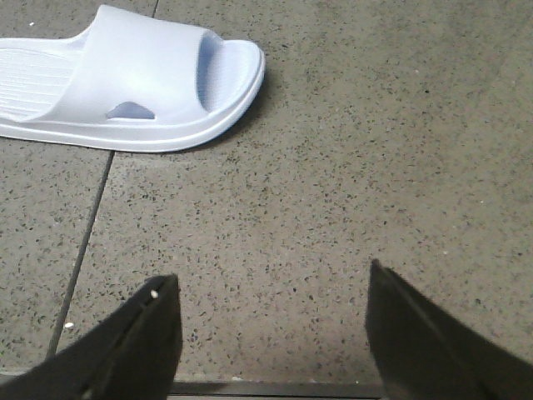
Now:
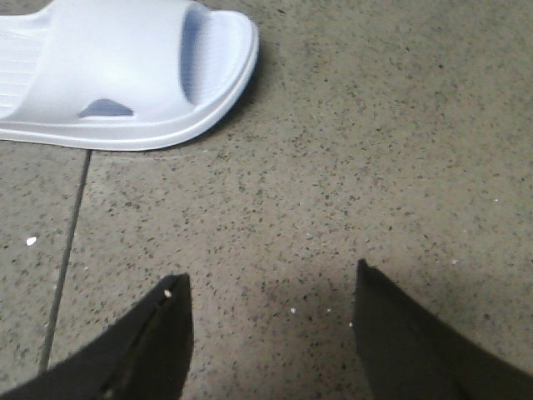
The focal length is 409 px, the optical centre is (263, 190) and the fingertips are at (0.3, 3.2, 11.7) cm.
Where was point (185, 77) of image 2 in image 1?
[200, 88]
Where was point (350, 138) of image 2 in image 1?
[347, 147]
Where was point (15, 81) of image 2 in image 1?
[48, 92]
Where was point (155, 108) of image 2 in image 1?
[173, 112]
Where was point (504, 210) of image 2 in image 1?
[489, 210]
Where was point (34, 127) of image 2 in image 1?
[65, 127]
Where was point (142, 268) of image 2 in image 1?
[156, 250]
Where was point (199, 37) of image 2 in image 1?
[213, 61]
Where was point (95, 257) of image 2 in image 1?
[112, 239]
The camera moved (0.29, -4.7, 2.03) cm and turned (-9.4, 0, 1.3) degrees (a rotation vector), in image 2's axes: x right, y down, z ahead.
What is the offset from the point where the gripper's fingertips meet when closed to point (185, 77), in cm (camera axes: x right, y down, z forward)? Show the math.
Same point in image 1: (200, 88)
Lens distortion: small
Corrected for the turn = (200, 88) rotated by (9.4, 0, -1.3) degrees = (193, 15)
Disparity in y = 15 − 77 = -62 px
Pixels from centre = 15 − 190 = -175 px
Depth = (focal length × move down − pixels from centre × move ahead) / disparity = (409 × (-4.7) − (-175) × 2.03) / (-62) = (-1922.3 − (-355.25)) / (-62) = -1567.05 / (-62) = 25.3 cm
Right of the camera = (x − centre x) × depth / focal length = (185 − 263) × 25.3 / 409 = -4.8 cm
Down from the camera = (y − centre y) × depth / focal length = (77 − 190) × 25.3 / 409 = -7.0 cm
Offset = (right, down, depth) − fingertips = (-4.8, -7.0, 25.3) − (0.3, 3.2, 11.7) = (-5.1, -10.2, 13.6) cm
Is that point where the fingertips would close? no
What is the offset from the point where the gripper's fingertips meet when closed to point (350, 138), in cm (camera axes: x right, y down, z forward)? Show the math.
Same point in image 1: (347, 147)
Lens distortion: small
Corrected for the turn = (347, 147) rotated by (9.4, 0, -1.3) degrees = (348, 75)
Disparity in y = 75 − 138 = -63 px
Pixels from centre = 75 − 190 = -115 px
Depth = (focal length × move down − pixels from centre × move ahead) / disparity = (409 × (-4.7) − (-115) × 2.03) / (-63) = (-1922.3 − (-233.45)) / (-63) = -1688.85 / (-63) = 26.8 cm
Right of the camera = (x − centre x) × depth / focal length = (350 − 263) × 26.8 / 409 = 5.7 cm
Down from the camera = (y − centre y) × depth / focal length = (138 − 190) × 26.8 / 409 = -3.4 cm
Offset = (right, down, depth) − fingertips = (5.7, -3.4, 26.8) − (0.3, 3.2, 11.7) = (5.4, -6.6, 15.1) cm
Is that point where the fingertips would close? no
